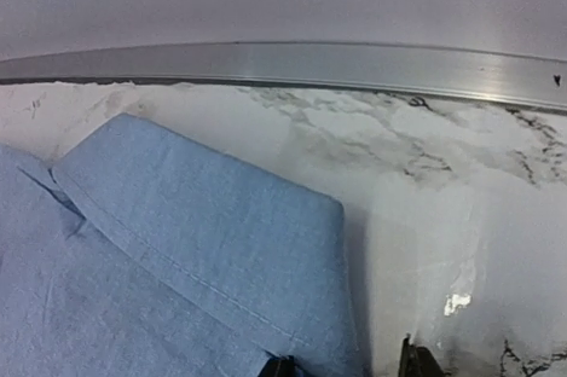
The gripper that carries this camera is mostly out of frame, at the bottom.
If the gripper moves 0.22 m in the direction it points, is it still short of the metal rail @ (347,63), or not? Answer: no
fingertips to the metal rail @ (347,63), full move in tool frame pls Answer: 0.003 m to the right; 0.054 m up; 0.095 m forward
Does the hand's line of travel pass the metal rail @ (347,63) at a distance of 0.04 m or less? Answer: no
